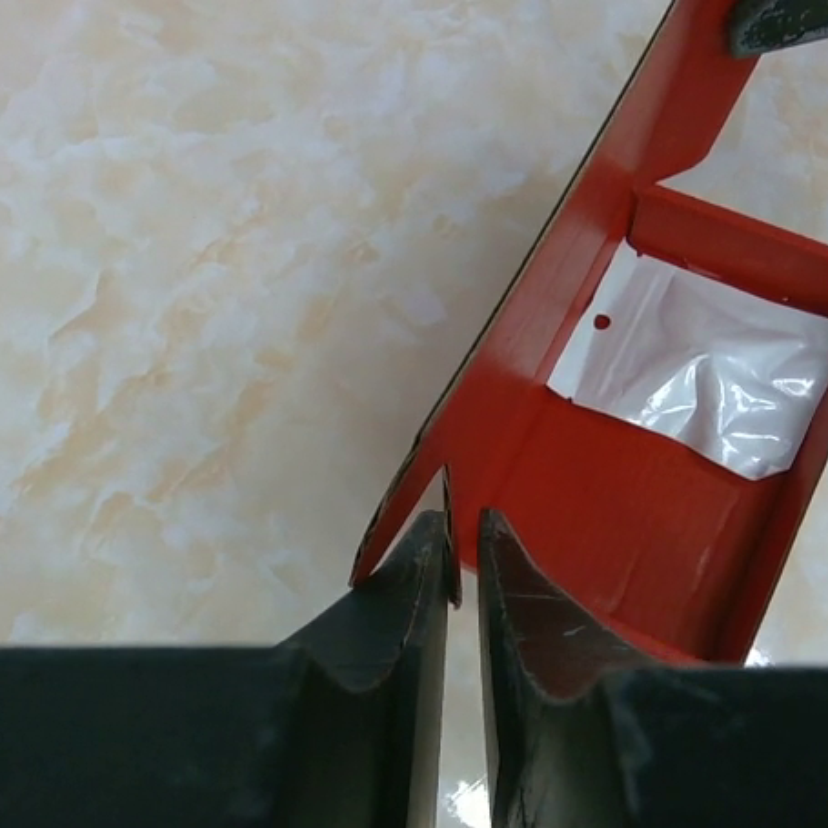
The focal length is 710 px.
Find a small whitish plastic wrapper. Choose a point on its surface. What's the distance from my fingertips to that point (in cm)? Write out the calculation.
Where the fingertips would meet: pixel (461, 529), depth ≈ 14.9 cm
Small whitish plastic wrapper: pixel (676, 353), depth ≈ 22.0 cm
Forward = object depth - fingertip depth = 22.0 - 14.9 = 7.1 cm
Right of the fingertips ≈ 6.7 cm
Down from the fingertips ≈ -4.5 cm
Total distance = √(forward² + right² + down²) = √(7.1² + 6.7² + (-4.5)²) = 10.7 cm
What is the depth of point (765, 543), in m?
0.212
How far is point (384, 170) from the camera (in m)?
0.242
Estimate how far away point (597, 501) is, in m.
0.214
